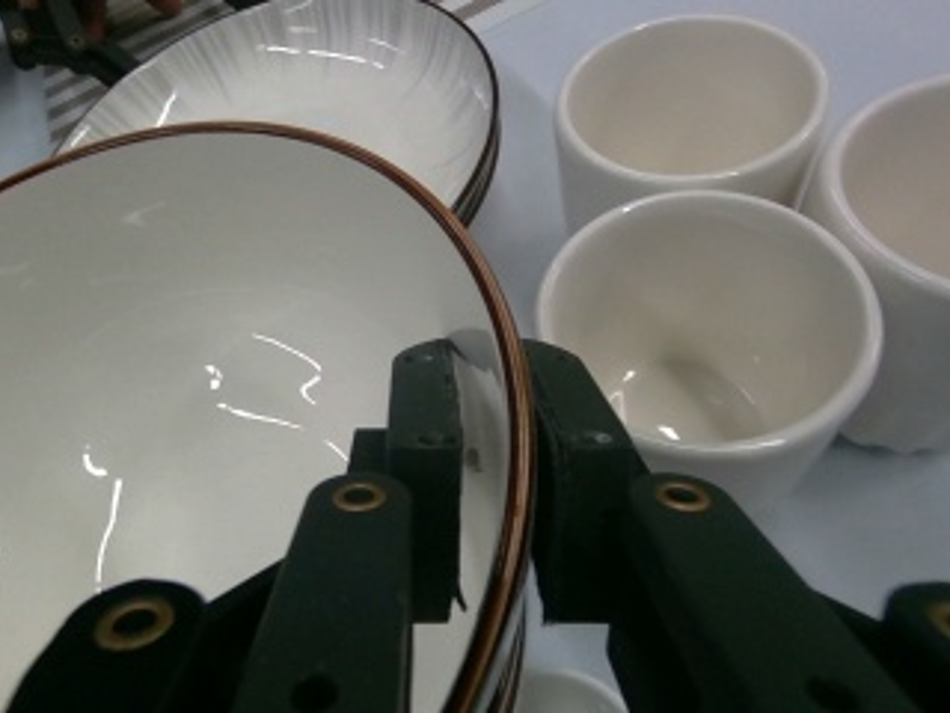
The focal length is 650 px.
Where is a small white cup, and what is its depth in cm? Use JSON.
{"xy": [696, 96], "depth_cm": 18.2}
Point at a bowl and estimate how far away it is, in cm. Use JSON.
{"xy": [363, 69], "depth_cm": 27.1}
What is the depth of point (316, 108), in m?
0.27
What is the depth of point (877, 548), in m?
0.16
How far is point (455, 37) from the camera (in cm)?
23.7
